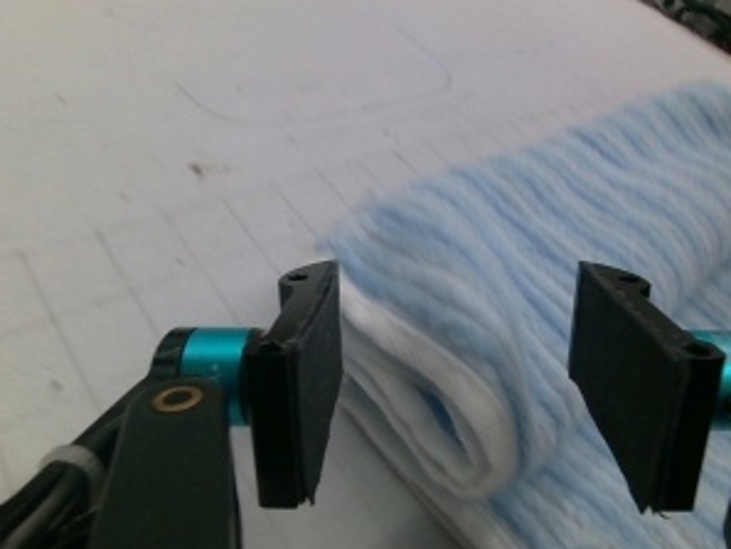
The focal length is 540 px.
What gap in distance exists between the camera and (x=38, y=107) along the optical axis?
0.194m

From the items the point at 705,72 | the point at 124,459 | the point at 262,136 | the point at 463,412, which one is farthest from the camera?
the point at 705,72

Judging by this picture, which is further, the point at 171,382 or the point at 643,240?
the point at 643,240

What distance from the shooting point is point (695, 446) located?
67 mm

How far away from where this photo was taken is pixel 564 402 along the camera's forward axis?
130 mm

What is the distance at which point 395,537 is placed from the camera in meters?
0.123

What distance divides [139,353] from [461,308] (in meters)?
0.082

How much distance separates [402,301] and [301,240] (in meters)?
0.063

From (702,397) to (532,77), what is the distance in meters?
0.291

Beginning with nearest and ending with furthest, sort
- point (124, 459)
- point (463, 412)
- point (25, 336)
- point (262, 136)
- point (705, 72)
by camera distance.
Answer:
point (124, 459), point (463, 412), point (25, 336), point (262, 136), point (705, 72)

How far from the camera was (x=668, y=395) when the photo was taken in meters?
0.068

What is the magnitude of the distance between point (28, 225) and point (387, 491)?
0.125 m

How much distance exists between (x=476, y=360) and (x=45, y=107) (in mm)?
175

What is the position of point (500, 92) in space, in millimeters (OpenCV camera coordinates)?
(75, -101, 292)

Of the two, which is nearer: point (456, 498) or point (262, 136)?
point (456, 498)

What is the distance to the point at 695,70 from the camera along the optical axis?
0.414 meters

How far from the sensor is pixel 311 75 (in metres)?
0.254

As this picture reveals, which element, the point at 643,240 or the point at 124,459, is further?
the point at 643,240

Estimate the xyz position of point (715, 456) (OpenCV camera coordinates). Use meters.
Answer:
(0.110, 0.058, 0.159)

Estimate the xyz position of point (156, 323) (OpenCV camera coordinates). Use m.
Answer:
(-0.056, 0.013, 0.147)

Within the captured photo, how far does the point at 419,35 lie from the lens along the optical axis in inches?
12.37

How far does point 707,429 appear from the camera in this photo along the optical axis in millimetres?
67

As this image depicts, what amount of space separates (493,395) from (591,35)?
15.12 inches
